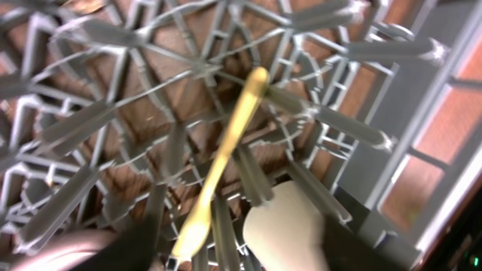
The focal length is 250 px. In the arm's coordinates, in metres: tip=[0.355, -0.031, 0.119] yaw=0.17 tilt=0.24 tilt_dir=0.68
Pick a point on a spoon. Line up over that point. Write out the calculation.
Spoon: at (222, 161)
Going straight down, the gripper lands at: (209, 132)
Gap right in the picture ≈ 0.007 m
Gap up in the picture ≈ -0.013 m
Picture right, in the arm's axes = (cos(yaw), sin(yaw)) = (cos(0.17), sin(0.17)) = (0.986, 0.169)
Picture up, in the arm's axes = (-sin(yaw), cos(yaw)) = (-0.169, 0.986)
Move = gap right × picture right + gap up × picture up = 0.007 × (0.986, 0.169) + (-0.013) × (-0.169, 0.986) = (0.009, -0.012) m
Goal = tip + move = (0.355, -0.031) + (0.009, -0.012) = (0.364, -0.043) m
Length of the move = √(0.009² + (-0.012)²) = 0.015 m
Lined up to begin with (within 0.02 m)? 0.015 < 0.02, so yes
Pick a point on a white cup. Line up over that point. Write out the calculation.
White cup: at (282, 226)
Going straight down, the gripper lands at: (209, 132)
Gap right in the picture ≈ 0.045 m
Gap up in the picture ≈ -0.053 m
Picture right, in the arm's axes = (cos(yaw), sin(yaw)) = (cos(0.17), sin(0.17)) = (0.986, 0.169)
Picture up, in the arm's axes = (-sin(yaw), cos(yaw)) = (-0.169, 0.986)
Move = gap right × picture right + gap up × picture up = 0.045 × (0.986, 0.169) + (-0.053) × (-0.169, 0.986) = (0.053, -0.045) m
Goal = tip + move = (0.355, -0.031) + (0.053, -0.045) = (0.408, -0.076) m
Length of the move = √(0.053² + (-0.045)²) = 0.070 m
Lined up to begin with (within 0.02 m)? 0.070 ≥ 0.02, so no
